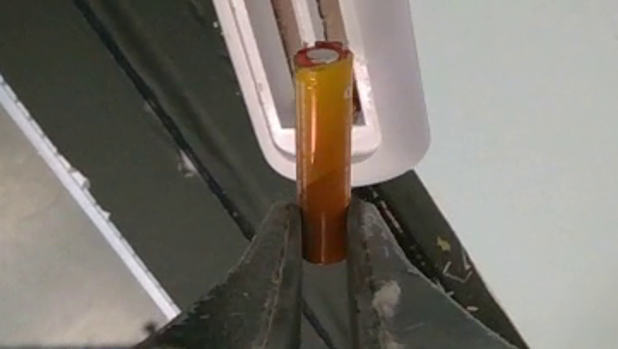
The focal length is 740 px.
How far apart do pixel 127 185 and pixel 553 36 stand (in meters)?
0.221

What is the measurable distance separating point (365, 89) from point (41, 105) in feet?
0.821

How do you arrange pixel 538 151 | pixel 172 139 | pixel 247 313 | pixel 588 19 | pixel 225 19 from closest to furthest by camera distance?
1. pixel 247 313
2. pixel 225 19
3. pixel 588 19
4. pixel 538 151
5. pixel 172 139

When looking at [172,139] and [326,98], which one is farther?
[172,139]

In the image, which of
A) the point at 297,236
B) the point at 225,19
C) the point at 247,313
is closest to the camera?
the point at 247,313

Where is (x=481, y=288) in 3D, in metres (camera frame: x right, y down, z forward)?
(0.089, 0.058, 0.380)

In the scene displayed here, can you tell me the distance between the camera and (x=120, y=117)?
369 mm

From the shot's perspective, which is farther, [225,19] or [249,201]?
[249,201]

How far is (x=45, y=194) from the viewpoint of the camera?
1.290 ft

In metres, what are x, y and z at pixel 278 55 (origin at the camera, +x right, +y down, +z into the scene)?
(-0.007, -0.028, 0.171)

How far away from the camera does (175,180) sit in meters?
0.376

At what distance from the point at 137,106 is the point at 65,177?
59mm

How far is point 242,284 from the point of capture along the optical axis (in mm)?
97

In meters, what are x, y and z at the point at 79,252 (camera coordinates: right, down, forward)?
(-0.123, 0.041, 0.403)

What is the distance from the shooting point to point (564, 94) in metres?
0.332

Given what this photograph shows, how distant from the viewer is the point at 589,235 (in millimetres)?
355

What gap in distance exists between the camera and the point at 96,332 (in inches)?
16.57

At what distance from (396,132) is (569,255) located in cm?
21.4

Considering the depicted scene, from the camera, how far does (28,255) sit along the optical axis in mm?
409

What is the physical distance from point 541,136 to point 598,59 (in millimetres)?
43

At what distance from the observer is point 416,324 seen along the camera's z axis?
8.3 centimetres

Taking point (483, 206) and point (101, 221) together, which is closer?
point (483, 206)

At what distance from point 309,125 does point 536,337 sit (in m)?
0.290
